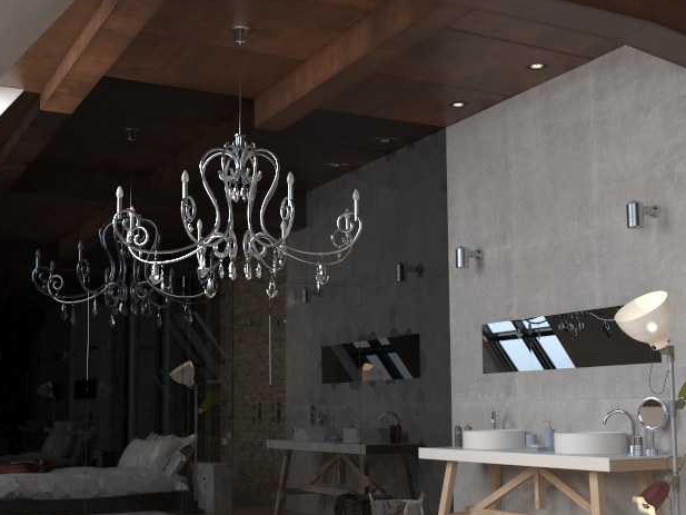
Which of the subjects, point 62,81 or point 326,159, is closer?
point 62,81

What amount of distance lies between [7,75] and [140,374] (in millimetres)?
2121

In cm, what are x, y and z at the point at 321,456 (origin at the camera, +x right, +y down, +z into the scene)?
(-16, 148, 727)

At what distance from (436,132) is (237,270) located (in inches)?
84.3

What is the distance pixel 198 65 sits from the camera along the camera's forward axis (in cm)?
672

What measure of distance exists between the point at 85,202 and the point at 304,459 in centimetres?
241

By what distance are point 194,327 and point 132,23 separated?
2.43 meters

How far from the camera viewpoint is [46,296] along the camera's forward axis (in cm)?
652

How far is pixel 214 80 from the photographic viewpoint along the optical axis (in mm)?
7030

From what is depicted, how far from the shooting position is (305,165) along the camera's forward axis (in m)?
7.56

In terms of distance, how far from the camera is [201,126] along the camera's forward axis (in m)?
7.21

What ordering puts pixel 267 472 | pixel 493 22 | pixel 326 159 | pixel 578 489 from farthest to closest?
pixel 326 159 → pixel 267 472 → pixel 578 489 → pixel 493 22

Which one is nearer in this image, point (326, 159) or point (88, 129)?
point (88, 129)

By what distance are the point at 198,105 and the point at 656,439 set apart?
3909mm

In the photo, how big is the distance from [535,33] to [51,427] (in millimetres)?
3986

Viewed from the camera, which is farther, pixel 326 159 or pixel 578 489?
pixel 326 159

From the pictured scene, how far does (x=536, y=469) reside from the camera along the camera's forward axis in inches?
253

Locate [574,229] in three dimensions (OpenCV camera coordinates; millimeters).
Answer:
(1573, -187, 6702)

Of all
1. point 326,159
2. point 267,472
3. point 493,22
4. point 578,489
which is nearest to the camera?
point 493,22

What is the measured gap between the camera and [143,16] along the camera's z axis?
5145 mm

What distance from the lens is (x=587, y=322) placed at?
256 inches

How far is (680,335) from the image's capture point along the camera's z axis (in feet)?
19.0

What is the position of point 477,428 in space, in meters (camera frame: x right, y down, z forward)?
(1.04, 1.32, 7.53)
